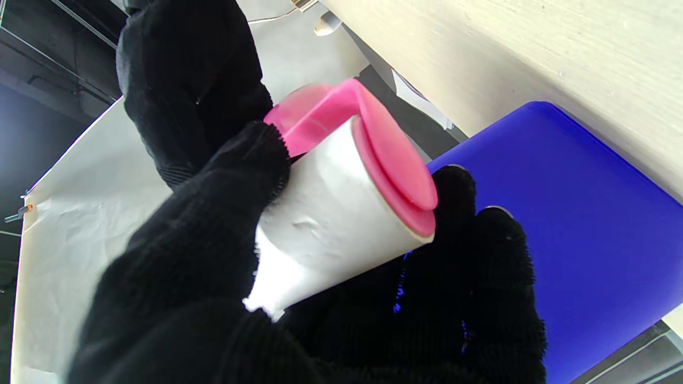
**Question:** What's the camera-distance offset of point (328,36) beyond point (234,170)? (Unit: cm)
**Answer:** ~71.2 cm

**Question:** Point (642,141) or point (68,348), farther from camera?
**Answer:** point (68,348)

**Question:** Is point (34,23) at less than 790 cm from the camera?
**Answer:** yes

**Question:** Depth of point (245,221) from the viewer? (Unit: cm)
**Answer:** ~7.4 cm

